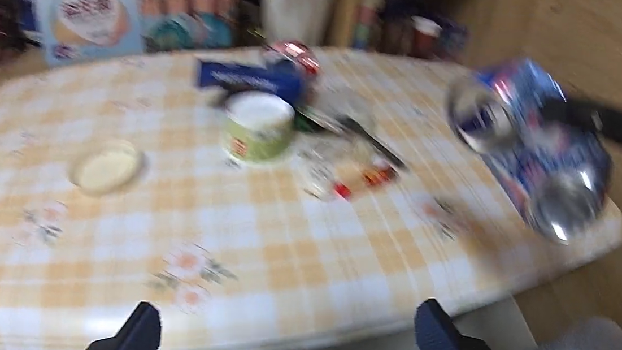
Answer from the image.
[INFO] the green paper cup at [260, 120] - width: 7.7 cm
[INFO] the green paper cup at [260, 120] depth: 37.8 cm
[INFO] the crushed blue can at [552, 171] depth value: 16.6 cm
